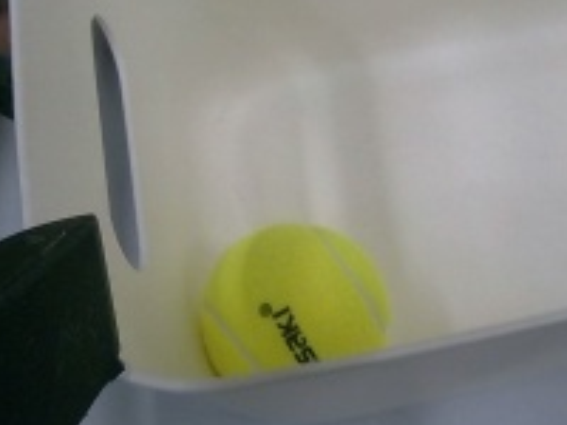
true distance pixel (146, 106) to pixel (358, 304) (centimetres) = 10.6
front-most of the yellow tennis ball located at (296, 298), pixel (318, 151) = yellow tennis ball located at (296, 298)
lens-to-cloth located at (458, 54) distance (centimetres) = Not visible.
